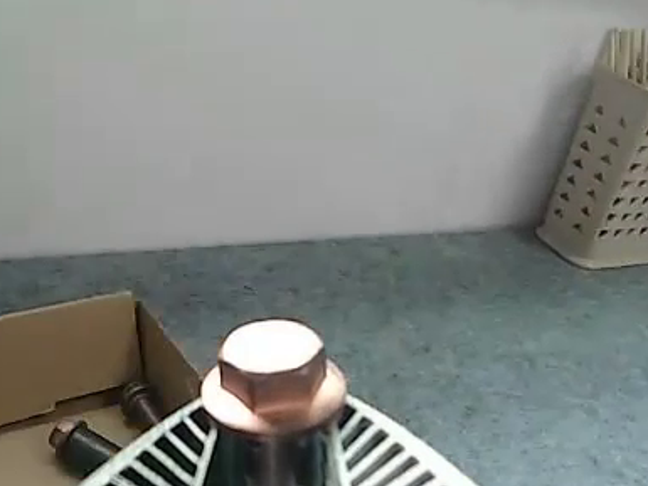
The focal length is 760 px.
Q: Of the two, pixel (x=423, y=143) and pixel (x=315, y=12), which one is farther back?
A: pixel (x=423, y=143)
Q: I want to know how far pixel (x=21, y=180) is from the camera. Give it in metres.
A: 0.473
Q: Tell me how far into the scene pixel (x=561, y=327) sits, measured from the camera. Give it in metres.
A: 0.570
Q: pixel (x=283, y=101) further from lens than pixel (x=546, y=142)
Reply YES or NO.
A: NO
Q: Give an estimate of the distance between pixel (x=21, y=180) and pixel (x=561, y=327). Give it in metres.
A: 0.392
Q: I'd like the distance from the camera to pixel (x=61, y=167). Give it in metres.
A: 0.481
